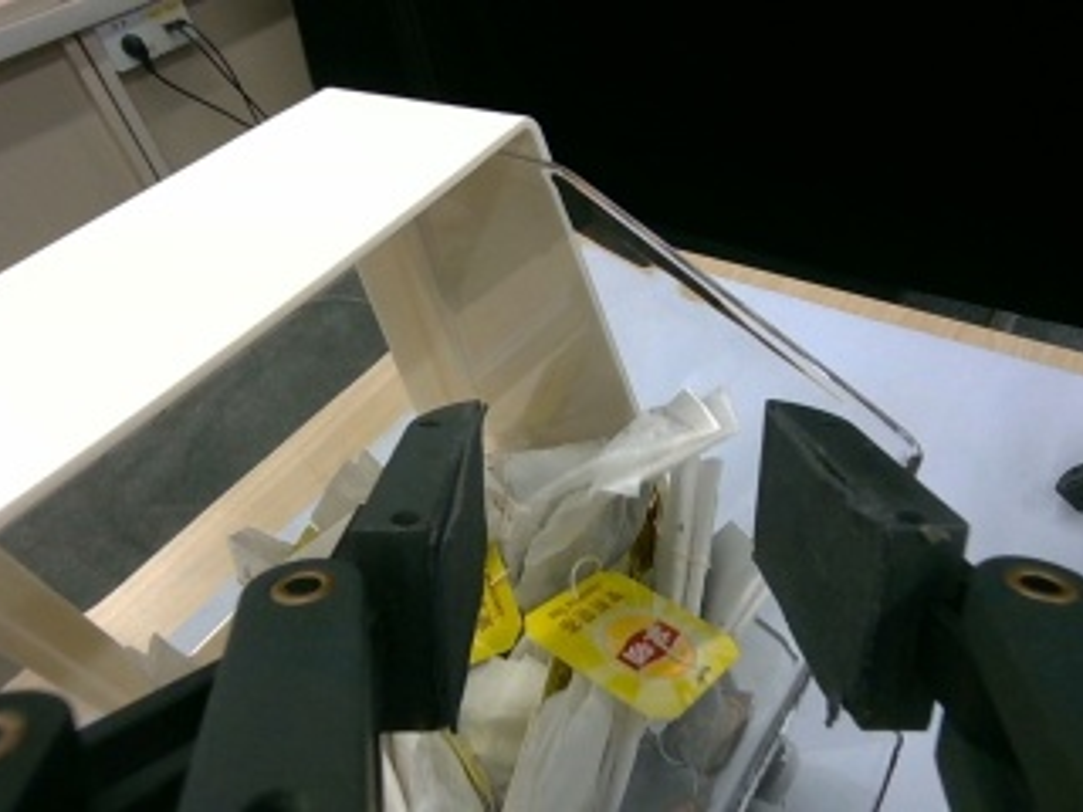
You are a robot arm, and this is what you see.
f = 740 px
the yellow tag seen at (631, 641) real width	1.2in
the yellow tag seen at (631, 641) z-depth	4.9in
